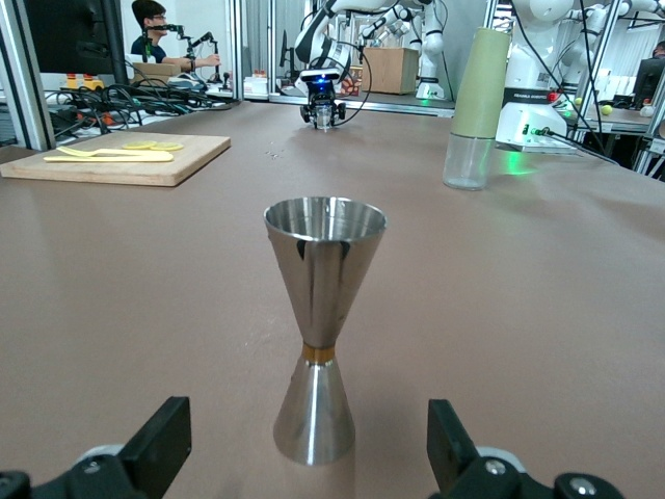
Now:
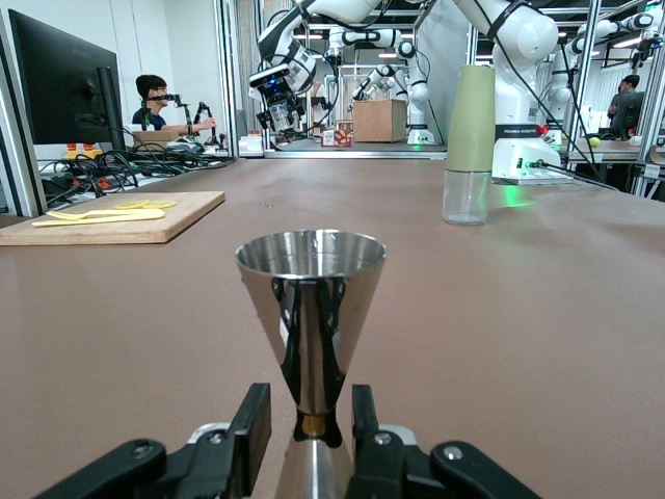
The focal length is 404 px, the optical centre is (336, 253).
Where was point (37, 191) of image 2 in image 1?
[46, 124]
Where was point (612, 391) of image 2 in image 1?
[570, 350]
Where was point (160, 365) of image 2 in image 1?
[177, 301]
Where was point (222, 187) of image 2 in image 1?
[228, 132]
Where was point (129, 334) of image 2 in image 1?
[147, 271]
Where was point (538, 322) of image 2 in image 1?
[518, 287]
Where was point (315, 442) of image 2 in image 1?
[316, 369]
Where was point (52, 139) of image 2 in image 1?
[52, 68]
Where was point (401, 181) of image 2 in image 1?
[406, 138]
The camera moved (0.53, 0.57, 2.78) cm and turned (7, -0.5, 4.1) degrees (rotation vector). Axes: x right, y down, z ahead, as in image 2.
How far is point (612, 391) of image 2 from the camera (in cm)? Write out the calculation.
In image 1: (570, 350)
Lens distortion: small
With the camera's turn undone = (570, 350) rotated by (-7, 0.5, -4.1) degrees = (592, 387)
Shift in x = 592 - 612 = -20 px
Pixels from centre = 592 - 336 = 256 px
Depth = (focal length · move right - pixels from centre · move ahead) / shift = (404 · 0.53 - 256 · 2.78) / (-20) = (214.12 - 711.68) / (-20) = -497.56 / (-20) = 24.9 cm
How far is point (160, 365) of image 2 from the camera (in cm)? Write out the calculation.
In image 1: (177, 301)
Lens distortion: small
With the camera's turn undone = (177, 301) rotated by (-7, 0.5, -4.1) degrees = (183, 363)
Shift in x = 183 - 160 = 23 px
Pixels from centre = 183 - 336 = -153 px
Depth = (focal length · move right - pixels from centre · move ahead) / shift = (404 · 0.53 - (-153) · 2.78) / 23 = (214.12 - (-425.34)) / 23 = 639.46 / 23 = 27.8 cm
